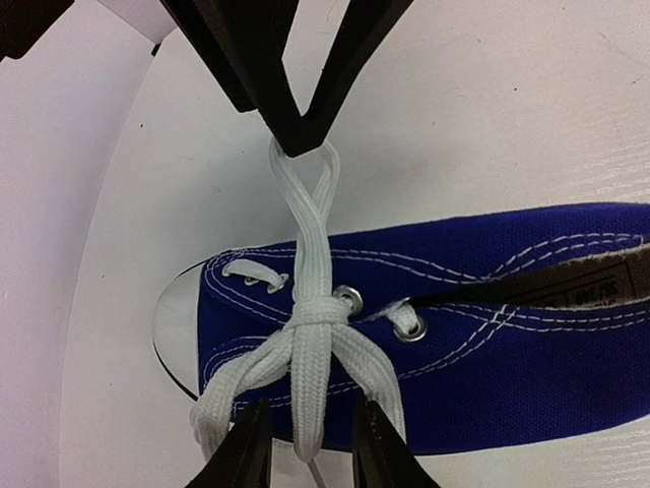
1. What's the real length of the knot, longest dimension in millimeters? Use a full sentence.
At its longest, the knot measures roughly 16 mm.
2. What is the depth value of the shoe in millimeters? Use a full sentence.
The distance between the lens and the shoe is 77 mm.
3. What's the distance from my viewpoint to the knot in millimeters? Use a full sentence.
The camera sees the knot at a depth of 89 mm.
